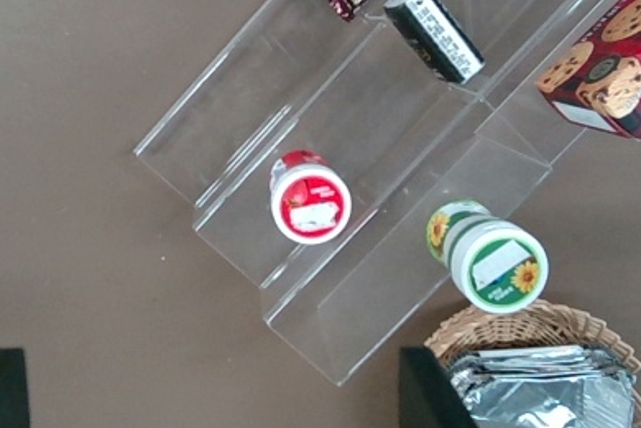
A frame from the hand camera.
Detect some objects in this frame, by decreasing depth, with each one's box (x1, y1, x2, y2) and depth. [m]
white jar red lid: [270, 150, 352, 245]; 0.392 m
white jar green label: [467, 239, 542, 306]; 0.366 m

